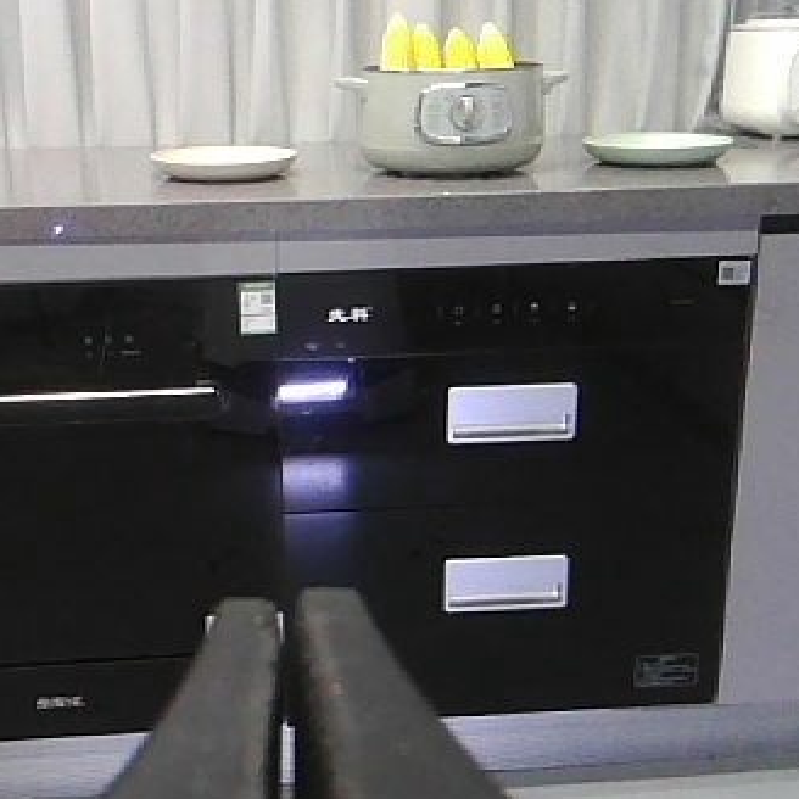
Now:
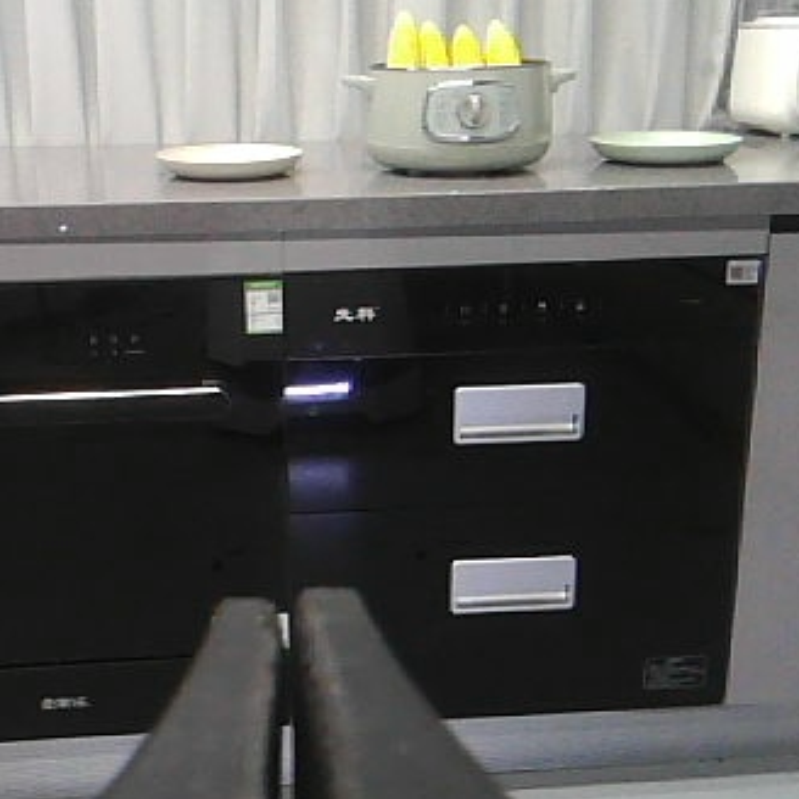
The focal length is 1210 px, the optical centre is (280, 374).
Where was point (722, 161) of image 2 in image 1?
[713, 163]
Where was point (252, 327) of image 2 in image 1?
[246, 328]
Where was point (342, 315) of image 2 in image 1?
[335, 316]
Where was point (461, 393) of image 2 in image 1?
[454, 393]
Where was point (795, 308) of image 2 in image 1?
[785, 308]
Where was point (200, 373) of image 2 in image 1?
[195, 374]
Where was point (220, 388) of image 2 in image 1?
[215, 388]
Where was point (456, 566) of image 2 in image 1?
[449, 565]
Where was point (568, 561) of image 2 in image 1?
[561, 560]
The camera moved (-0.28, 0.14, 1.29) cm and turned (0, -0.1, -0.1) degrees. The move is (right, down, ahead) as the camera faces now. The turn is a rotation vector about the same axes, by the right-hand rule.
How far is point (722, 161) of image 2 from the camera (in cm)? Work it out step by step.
In image 1: (713, 163)
Lens distortion: small
With the camera's turn undone = (713, 163) rotated by (0, 0.1, 0.1) degrees = (716, 164)
Disparity in x = 716 - 722 = -6 px, too small to triangulate
Estimated depth ≈ 156.9 cm
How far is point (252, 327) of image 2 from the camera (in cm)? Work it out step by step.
In image 1: (246, 328)
Lens distortion: small
With the camera's turn undone = (246, 328) rotated by (0, 0.1, 0.1) degrees = (248, 328)
Disparity in x = 248 - 252 = -4 px, too small to triangulate
Estimated depth ≈ 143.1 cm
